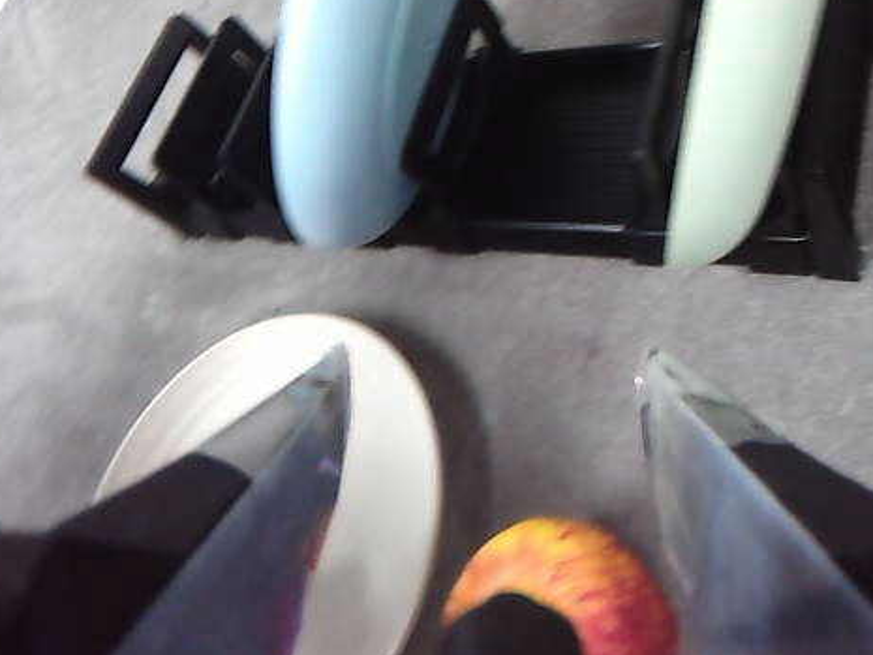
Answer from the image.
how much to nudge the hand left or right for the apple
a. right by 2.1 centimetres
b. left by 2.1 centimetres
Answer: a
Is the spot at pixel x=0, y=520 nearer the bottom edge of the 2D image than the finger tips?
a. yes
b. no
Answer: a
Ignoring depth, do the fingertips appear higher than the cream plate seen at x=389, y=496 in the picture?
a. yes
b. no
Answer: a
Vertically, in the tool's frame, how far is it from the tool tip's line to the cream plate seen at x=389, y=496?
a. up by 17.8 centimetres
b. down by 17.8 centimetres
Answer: b
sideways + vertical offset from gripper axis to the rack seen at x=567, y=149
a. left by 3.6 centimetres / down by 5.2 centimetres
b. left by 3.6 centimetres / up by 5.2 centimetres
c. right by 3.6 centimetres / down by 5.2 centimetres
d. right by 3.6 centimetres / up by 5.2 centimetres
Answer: c
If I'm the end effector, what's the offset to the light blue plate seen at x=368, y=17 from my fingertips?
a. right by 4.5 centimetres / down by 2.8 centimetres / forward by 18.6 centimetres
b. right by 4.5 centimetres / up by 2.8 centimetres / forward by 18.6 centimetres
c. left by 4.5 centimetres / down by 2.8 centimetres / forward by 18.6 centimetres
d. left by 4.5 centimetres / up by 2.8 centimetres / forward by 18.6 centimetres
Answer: d
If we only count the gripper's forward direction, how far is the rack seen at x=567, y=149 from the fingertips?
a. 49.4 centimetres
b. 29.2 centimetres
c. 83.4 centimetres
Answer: b
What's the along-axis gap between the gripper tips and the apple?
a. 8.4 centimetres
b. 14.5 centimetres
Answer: a
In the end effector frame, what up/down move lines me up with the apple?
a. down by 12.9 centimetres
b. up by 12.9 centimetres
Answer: a
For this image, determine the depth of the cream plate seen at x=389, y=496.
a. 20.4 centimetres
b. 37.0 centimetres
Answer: b
